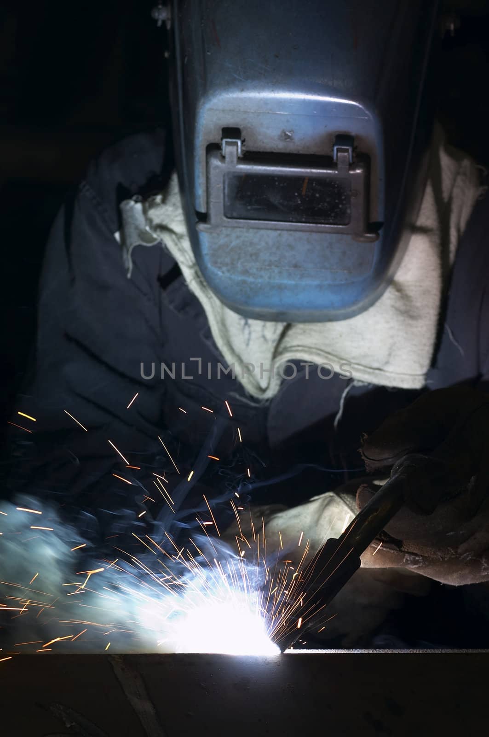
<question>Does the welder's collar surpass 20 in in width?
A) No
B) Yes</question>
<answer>A)</answer>
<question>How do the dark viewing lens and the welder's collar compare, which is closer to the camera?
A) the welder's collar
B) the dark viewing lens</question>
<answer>B)</answer>
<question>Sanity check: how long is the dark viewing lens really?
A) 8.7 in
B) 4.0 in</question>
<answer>B)</answer>
